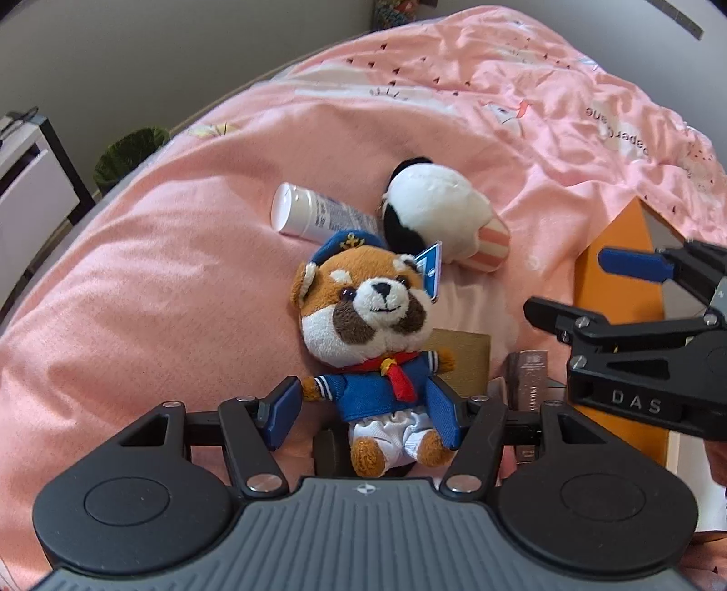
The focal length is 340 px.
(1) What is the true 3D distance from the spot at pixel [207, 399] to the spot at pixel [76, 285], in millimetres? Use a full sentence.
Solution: The real-world distance between the spot at pixel [207, 399] and the spot at pixel [76, 285] is approximately 88 mm.
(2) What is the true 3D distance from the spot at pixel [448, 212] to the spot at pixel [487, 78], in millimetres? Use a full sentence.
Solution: The real-world distance between the spot at pixel [448, 212] and the spot at pixel [487, 78] is approximately 455 mm.
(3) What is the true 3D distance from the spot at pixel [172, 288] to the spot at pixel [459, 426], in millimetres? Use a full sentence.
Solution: The real-world distance between the spot at pixel [172, 288] and the spot at pixel [459, 426] is approximately 132 mm.
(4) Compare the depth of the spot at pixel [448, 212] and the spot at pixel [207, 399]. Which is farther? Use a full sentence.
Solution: Of the spot at pixel [448, 212] and the spot at pixel [207, 399], the one farther from the camera is the spot at pixel [448, 212].
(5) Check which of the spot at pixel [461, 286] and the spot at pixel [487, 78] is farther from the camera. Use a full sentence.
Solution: Measured from the camera, the farther of the spot at pixel [461, 286] and the spot at pixel [487, 78] is the spot at pixel [487, 78].
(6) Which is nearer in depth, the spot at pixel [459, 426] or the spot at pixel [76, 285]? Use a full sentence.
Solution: In this photo, of the spot at pixel [459, 426] and the spot at pixel [76, 285], the one closer to the camera is the spot at pixel [459, 426].
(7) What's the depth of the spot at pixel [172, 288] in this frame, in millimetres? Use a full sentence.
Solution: From the lens, the spot at pixel [172, 288] is about 138 mm away.
